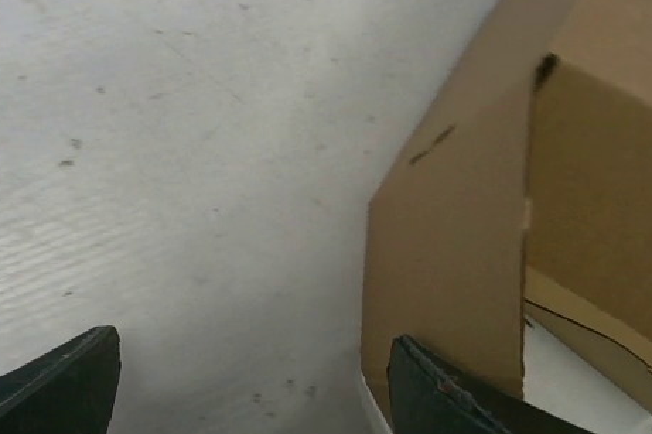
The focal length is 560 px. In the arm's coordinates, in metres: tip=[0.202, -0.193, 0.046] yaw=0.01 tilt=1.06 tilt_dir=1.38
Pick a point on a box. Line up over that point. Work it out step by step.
Box: pixel (553, 192)
Spot straight below the gripper: (220, 346)
Gap right in the image ≈ 0.064 m
Gap up in the image ≈ 0.036 m
Image right, in the arm's axes = (cos(yaw), sin(yaw)) = (cos(0.01), sin(0.01)) = (1.000, 0.010)
Image up, in the arm's axes = (-sin(yaw), cos(yaw)) = (-0.010, 1.000)
Move = gap right * image right + gap up * image up = 0.064 * (1.000, 0.010) + 0.036 * (-0.010, 1.000) = (0.064, 0.037) m
New position = tip + move = (0.202, -0.193) + (0.064, 0.037) = (0.266, -0.156) m
Distance to move = sqrt(0.064^2 + 0.037^2) = 0.074 m
Lined up to begin with (within 0.02 m)? 0.074 >= 0.02, so no
